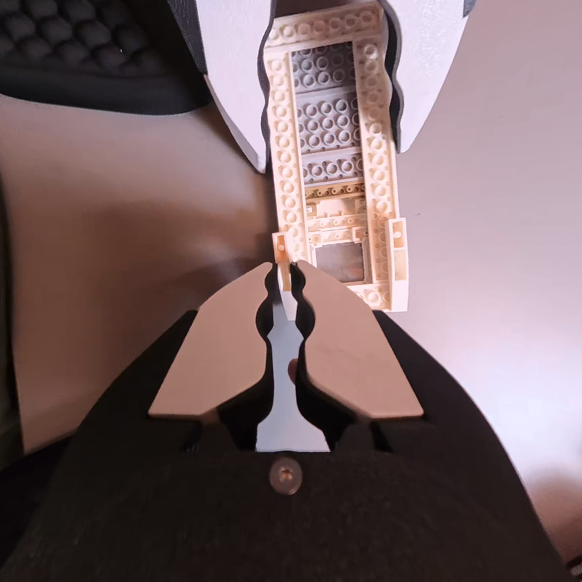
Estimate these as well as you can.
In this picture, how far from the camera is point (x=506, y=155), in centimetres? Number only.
15.3
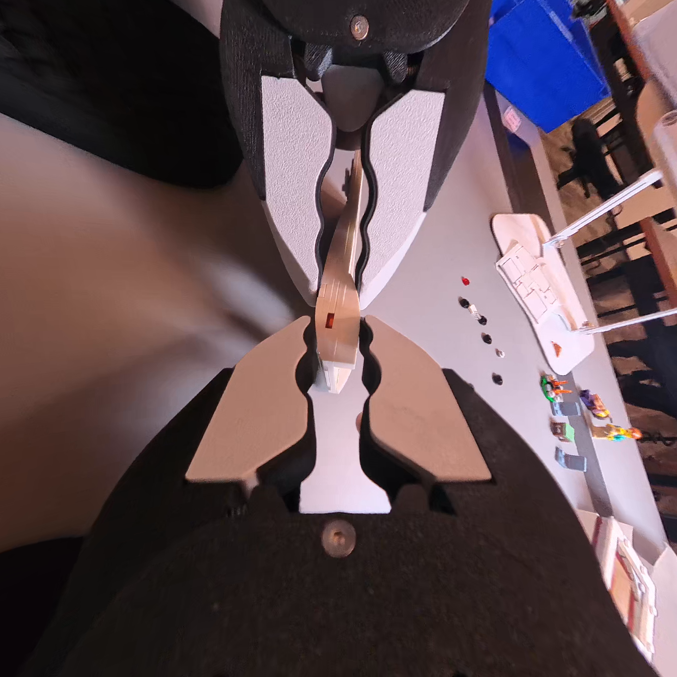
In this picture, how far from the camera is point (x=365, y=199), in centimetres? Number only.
24.9
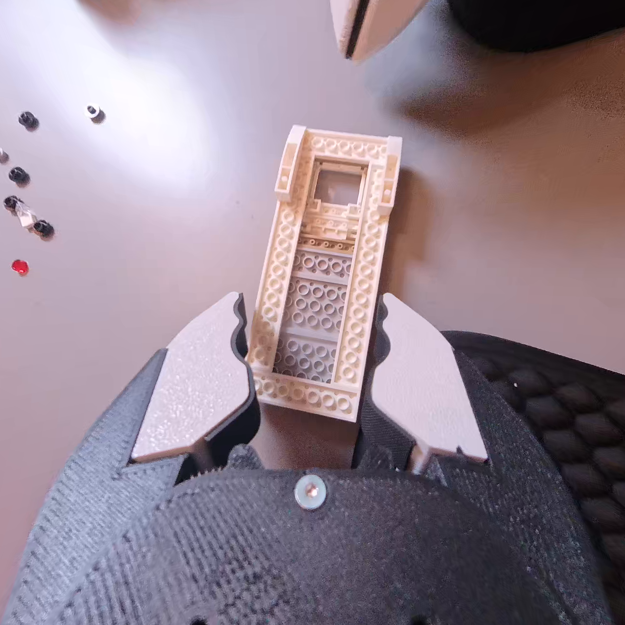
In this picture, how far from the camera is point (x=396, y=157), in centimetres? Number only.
14.5
